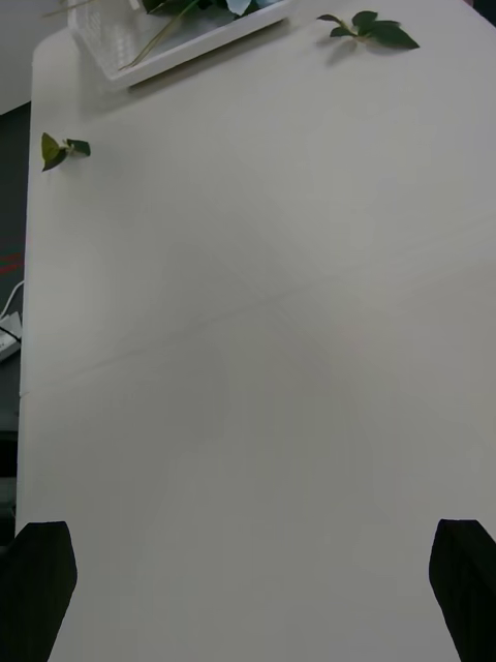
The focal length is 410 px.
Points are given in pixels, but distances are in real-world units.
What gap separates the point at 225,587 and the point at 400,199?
428 millimetres

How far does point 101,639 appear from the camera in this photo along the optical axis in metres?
0.346

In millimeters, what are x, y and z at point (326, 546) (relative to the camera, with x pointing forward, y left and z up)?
(330, -68, -176)

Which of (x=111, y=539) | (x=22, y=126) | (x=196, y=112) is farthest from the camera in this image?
(x=22, y=126)

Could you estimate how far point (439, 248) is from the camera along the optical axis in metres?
0.416

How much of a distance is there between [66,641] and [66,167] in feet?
2.124

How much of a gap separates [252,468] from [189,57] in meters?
0.657

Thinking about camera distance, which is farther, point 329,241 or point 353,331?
point 329,241

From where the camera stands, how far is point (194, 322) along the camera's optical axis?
0.462 m

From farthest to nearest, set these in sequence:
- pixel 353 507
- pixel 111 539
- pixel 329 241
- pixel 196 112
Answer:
pixel 196 112, pixel 329 241, pixel 111 539, pixel 353 507

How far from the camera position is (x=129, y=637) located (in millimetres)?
341

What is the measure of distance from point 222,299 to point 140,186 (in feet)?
0.829

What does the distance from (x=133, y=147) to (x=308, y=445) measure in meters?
0.535

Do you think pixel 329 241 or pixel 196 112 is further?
pixel 196 112

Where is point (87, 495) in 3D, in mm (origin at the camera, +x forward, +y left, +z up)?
(408, 157, -165)

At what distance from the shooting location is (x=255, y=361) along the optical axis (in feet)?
1.377

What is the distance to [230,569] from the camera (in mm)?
342

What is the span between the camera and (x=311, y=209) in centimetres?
48.6

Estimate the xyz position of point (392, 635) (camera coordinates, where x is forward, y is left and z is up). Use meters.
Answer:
(0.294, -0.109, -0.222)

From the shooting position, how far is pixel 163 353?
1.496 ft

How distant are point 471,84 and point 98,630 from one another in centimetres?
71.8

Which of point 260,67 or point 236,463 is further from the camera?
point 260,67

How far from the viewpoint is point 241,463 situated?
379 millimetres
